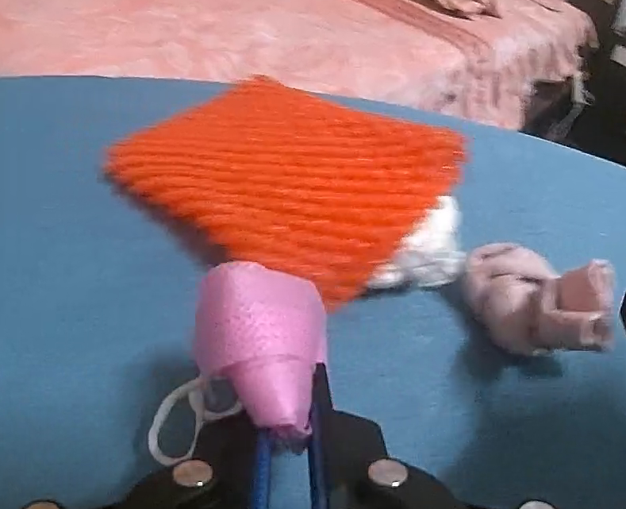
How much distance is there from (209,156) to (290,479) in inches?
5.50

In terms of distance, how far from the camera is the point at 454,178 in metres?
0.184

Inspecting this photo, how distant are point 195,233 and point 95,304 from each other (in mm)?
56

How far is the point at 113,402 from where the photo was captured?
144mm

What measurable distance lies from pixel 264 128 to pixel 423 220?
8.4 centimetres

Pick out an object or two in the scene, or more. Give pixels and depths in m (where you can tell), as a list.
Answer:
- pink face mask [265,350]: 0.090 m
- pale pink crumpled cloth [537,310]: 0.163 m
- crumpled white tissue [430,251]: 0.183 m
- orange foam net [291,183]

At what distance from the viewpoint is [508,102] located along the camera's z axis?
937 millimetres

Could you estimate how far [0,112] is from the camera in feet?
0.895

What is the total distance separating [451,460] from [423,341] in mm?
50

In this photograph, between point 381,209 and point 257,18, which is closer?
point 381,209

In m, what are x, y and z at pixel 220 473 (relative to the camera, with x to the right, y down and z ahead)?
(-0.015, 0.036, 0.074)

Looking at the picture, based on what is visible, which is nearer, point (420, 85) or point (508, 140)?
point (508, 140)

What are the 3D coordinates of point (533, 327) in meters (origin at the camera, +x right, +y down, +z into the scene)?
(0.082, 0.026, 0.166)

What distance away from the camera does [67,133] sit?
259mm

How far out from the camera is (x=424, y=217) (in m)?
0.180

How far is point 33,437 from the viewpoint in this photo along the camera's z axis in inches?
5.06

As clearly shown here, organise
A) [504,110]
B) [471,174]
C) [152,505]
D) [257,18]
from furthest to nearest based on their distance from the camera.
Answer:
[504,110], [257,18], [471,174], [152,505]

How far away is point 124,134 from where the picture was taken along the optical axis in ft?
0.862
